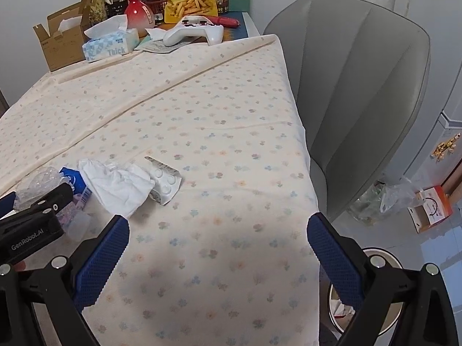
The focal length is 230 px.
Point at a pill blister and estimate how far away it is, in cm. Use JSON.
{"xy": [166, 178], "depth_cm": 23.8}
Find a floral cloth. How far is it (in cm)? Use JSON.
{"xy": [212, 287], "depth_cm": 16.2}
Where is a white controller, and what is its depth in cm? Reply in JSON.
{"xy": [193, 25], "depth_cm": 50.0}
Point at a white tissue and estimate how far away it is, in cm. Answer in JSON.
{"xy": [122, 189], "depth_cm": 19.4}
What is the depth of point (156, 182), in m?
0.236
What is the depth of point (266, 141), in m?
0.272
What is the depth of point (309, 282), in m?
0.157
